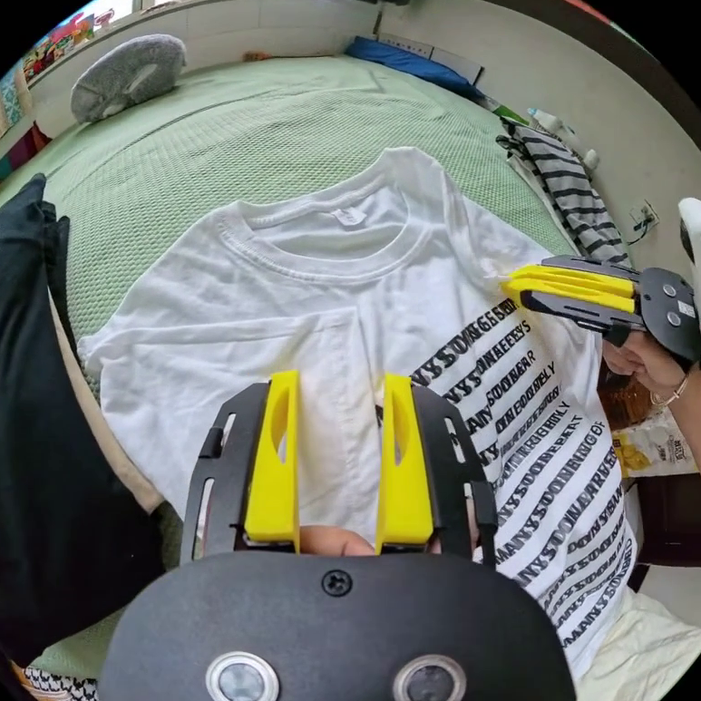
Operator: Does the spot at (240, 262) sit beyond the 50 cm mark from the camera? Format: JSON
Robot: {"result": false}
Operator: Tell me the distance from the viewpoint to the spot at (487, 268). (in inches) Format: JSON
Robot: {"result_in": 11.2}
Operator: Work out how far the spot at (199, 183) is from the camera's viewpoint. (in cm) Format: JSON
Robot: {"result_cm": 26.2}
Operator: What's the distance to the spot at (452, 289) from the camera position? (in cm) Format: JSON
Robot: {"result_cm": 26.0}
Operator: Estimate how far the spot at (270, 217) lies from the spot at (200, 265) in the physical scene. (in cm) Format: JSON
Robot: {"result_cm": 8.9}
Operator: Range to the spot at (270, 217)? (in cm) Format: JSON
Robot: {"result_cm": 24.4}
